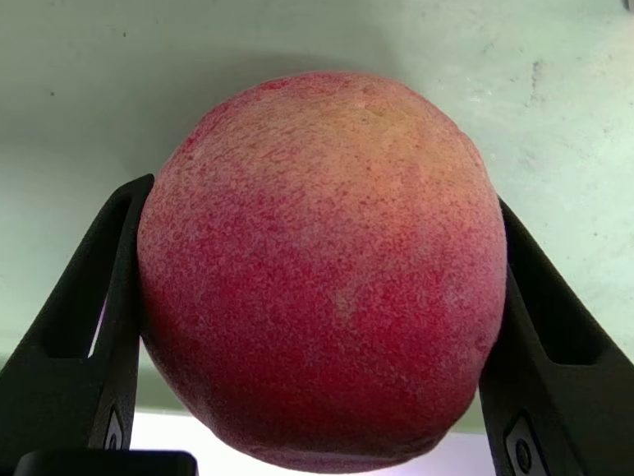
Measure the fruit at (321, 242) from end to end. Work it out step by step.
True size ≈ 6.9 cm
Opposite edges: (321, 72), (321, 472)
Apparent size = 472 - 72 = 400 px
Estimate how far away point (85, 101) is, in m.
0.13
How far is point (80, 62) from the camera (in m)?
0.12
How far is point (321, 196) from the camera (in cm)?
8.2
